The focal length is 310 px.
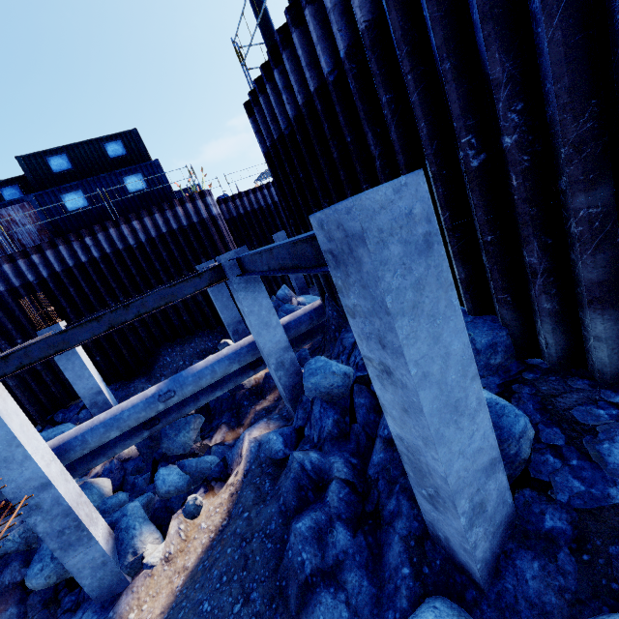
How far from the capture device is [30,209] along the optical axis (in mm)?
14328

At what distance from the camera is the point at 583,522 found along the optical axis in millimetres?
2566

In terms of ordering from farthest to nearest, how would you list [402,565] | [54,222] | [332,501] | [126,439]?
[54,222], [126,439], [332,501], [402,565]

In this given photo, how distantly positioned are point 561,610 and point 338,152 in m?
6.25

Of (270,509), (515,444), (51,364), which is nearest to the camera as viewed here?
(515,444)

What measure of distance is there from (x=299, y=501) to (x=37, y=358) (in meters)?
5.17

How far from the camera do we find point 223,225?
15.7m

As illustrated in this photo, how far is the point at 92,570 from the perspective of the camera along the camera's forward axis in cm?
589

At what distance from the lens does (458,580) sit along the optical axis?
2.96 m

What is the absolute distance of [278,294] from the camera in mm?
15719

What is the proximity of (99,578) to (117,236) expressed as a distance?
12373mm

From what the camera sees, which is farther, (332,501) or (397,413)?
(332,501)

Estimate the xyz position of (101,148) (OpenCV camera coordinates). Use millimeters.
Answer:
(-11638, -8992, 17281)

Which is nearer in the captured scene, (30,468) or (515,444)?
(515,444)

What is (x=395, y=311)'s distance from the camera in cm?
206

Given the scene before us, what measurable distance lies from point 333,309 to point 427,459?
5989mm

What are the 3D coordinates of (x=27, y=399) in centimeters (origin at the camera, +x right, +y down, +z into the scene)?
(-1177, 378, 1292)

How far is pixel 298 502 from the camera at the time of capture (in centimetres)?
480

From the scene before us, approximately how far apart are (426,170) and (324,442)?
4.76 m

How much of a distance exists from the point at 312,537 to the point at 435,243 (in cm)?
405

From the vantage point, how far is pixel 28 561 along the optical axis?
702 centimetres

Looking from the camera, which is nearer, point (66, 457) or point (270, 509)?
point (270, 509)

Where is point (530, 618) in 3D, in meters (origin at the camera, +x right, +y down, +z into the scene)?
(1.79, 2.50, 2.50)
